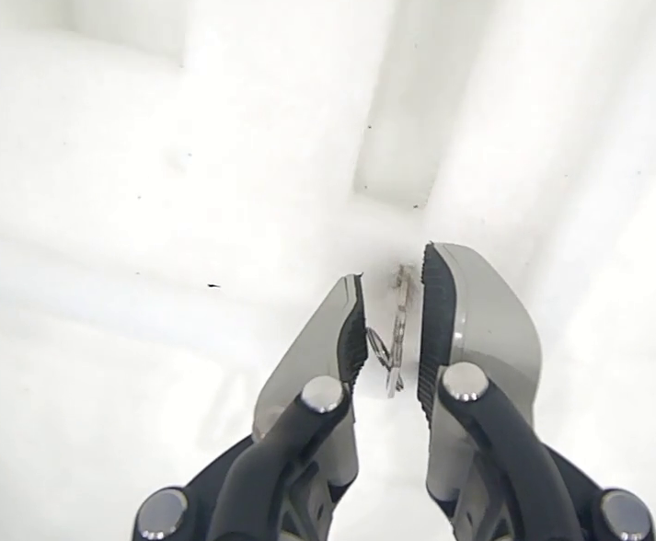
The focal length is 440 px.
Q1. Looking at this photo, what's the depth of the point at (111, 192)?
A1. 15.8 cm

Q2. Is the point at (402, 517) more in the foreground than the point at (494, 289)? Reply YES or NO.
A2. NO

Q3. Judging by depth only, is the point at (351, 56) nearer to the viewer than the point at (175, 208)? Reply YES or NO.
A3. YES

